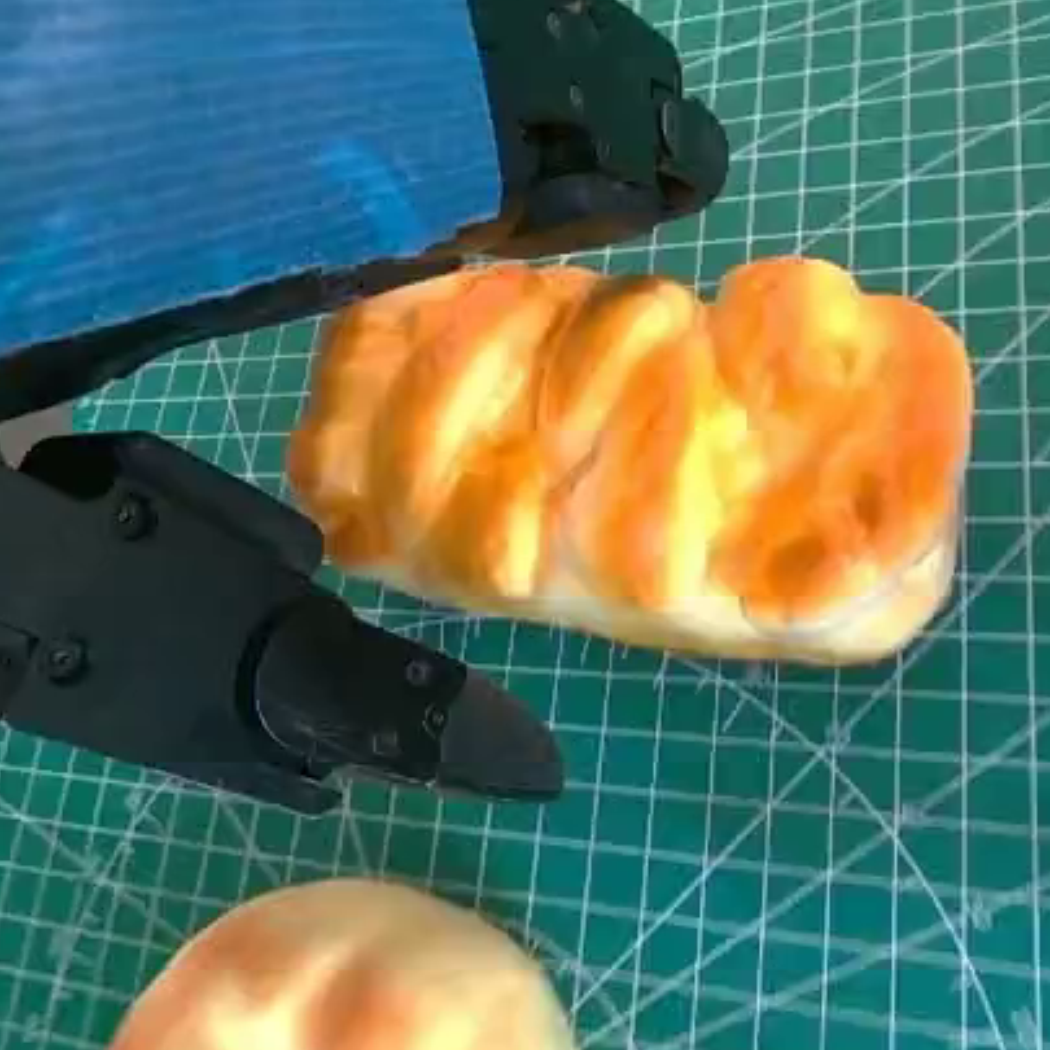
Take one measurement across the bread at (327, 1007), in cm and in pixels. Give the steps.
Physical span ≈ 6.2 cm
Edges: (133, 1007), (558, 1007)
Span in pixels = 558 − 133 = 425 px
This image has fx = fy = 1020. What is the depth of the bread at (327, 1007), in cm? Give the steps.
Distance = focal length × physical span ÷ span in pixels = 1020 × 6.2 ÷ 425 = 14.9 cm
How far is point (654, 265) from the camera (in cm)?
21.2
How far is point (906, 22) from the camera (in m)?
0.210
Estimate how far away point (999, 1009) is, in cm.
14.4
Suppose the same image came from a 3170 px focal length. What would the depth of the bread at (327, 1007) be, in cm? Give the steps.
Distance = focal length × physical span ÷ span in pixels = 3170 × 6.2 ÷ 425 = 46.2 cm
